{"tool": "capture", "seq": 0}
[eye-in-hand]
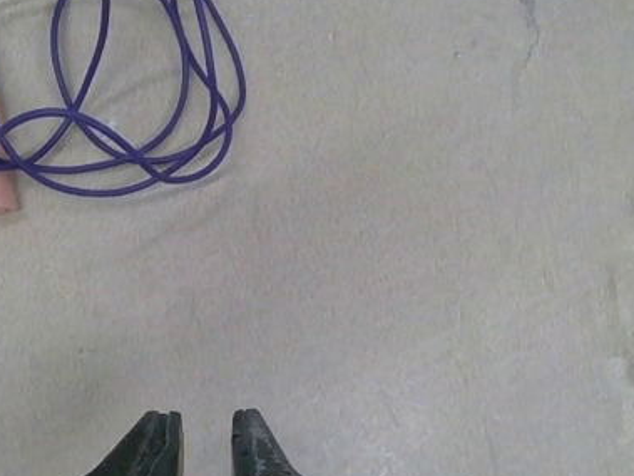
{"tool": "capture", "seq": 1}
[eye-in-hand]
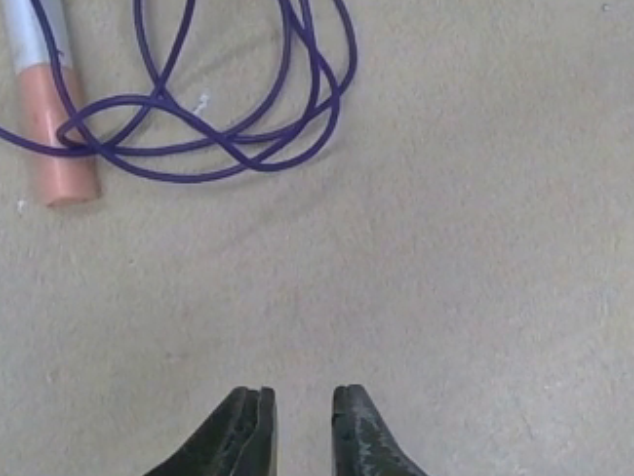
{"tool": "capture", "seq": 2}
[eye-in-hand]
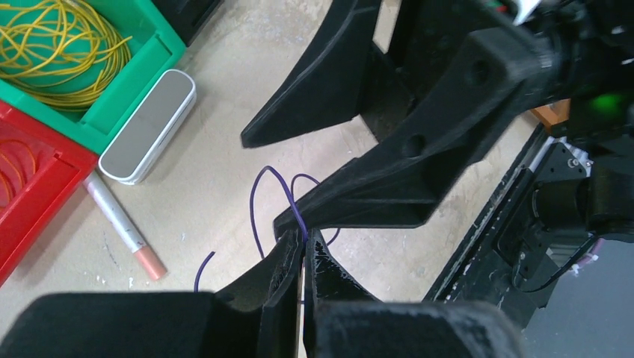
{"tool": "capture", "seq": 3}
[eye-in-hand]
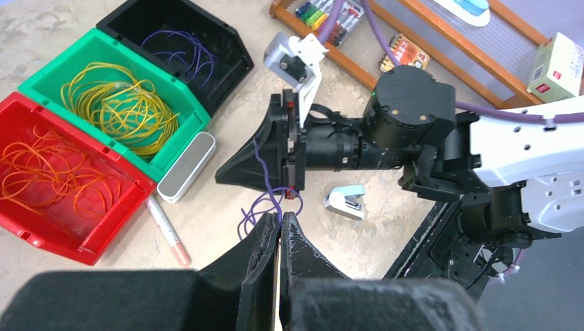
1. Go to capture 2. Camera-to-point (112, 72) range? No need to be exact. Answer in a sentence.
I'd say 28 cm.
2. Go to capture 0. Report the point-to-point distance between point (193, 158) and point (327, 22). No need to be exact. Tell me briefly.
Around 6 cm.
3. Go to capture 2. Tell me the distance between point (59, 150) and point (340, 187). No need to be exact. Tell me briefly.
Close to 22 cm.
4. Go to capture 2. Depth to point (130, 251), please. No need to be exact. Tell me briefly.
Close to 28 cm.
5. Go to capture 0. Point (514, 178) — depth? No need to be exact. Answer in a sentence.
I'd estimate 25 cm.
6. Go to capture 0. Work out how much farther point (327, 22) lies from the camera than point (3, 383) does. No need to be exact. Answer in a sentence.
The gap is 5 cm.
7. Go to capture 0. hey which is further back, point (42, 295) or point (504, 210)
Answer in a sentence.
Point (504, 210) is further.
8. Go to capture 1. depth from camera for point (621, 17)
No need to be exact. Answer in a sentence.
I'd estimate 24 cm.
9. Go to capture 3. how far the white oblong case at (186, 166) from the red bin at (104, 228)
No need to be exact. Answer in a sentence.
It comes to 12 cm.
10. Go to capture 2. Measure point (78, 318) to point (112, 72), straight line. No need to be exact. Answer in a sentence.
My estimate is 32 cm.
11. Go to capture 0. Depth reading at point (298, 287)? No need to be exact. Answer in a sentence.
It's about 21 cm away.
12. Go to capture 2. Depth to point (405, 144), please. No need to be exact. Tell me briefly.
Approximately 12 cm.
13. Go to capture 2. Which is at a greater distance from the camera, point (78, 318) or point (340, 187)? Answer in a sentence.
Point (340, 187) is more distant.
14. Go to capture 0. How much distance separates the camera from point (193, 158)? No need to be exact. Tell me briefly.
Looks like 20 cm.
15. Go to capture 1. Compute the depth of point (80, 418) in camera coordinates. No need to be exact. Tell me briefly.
19 cm, roughly.
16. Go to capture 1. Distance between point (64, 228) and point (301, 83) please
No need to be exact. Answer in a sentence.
It comes to 7 cm.
